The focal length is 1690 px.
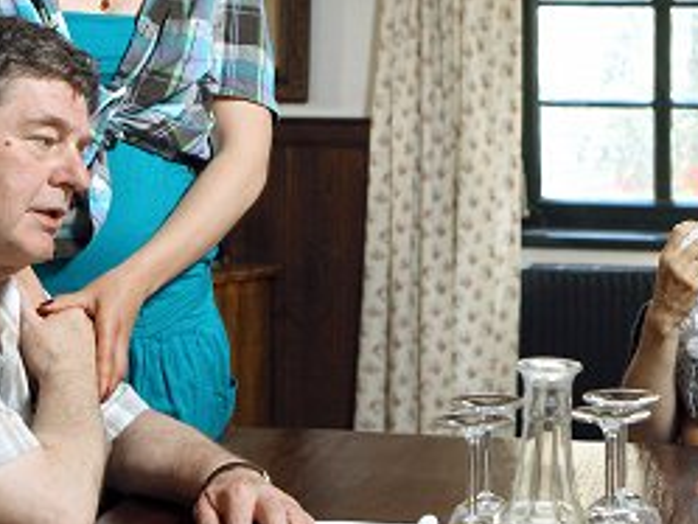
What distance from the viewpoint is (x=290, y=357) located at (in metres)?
5.85

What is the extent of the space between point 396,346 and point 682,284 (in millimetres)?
2887

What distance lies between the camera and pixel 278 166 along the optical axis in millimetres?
5792

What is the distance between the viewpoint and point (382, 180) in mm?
5632

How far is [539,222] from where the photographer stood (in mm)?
5961

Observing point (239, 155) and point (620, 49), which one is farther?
point (620, 49)

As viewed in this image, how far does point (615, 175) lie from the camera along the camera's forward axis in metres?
5.93

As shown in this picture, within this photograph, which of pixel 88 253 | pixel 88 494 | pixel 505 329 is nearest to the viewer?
pixel 88 494

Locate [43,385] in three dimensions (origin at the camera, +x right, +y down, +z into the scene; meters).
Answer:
(-0.32, 0.13, 1.82)

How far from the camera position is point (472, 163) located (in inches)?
217

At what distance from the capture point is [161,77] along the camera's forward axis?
221cm

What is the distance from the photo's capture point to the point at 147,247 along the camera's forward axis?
2.12 m

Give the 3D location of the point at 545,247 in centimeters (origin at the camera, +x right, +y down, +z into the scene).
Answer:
(67, -5, 577)

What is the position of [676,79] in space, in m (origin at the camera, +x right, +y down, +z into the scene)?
(1.14, -0.63, 5.80)

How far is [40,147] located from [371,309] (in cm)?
390

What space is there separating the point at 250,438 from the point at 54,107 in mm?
630

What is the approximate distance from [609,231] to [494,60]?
798mm

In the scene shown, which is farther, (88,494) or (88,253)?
(88,253)

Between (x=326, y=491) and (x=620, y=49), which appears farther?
(x=620, y=49)

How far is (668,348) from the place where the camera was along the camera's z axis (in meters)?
2.89

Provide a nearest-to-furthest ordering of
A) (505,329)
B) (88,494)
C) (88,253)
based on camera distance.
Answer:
(88,494)
(88,253)
(505,329)

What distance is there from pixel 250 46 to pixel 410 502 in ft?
2.40

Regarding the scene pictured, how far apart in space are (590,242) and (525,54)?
0.73 meters
